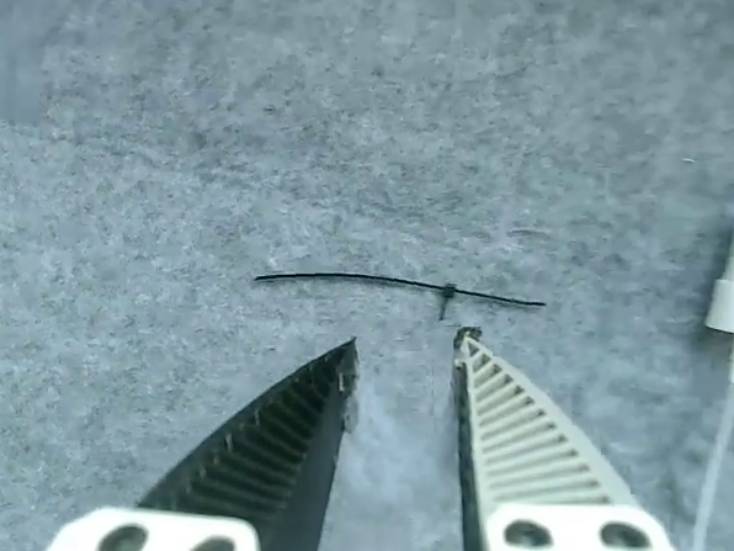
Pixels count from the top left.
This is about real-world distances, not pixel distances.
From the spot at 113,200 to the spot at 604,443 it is twenty-one centimetres.
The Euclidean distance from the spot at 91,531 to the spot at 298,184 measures sixteen centimetres.
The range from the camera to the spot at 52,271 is twenty-four centimetres.
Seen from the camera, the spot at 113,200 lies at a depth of twenty-three centimetres.
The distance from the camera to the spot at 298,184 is twenty-one centimetres.
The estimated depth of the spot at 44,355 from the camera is twenty-four centimetres.
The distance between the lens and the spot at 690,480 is twenty centimetres.
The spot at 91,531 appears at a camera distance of seven centimetres.
